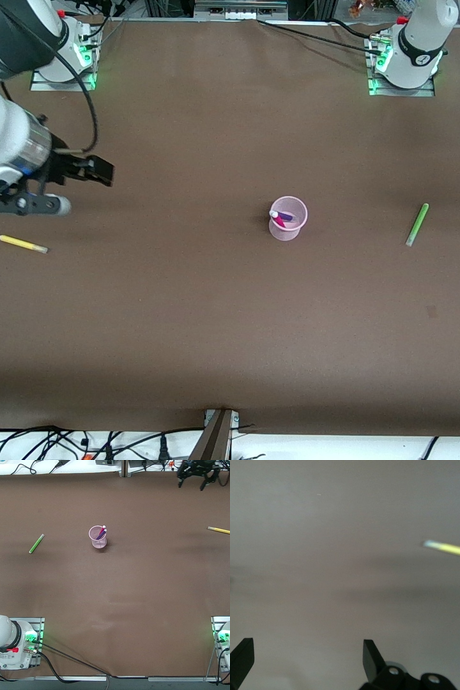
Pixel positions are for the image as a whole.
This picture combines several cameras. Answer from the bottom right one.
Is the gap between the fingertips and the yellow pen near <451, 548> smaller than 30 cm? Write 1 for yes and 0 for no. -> 0
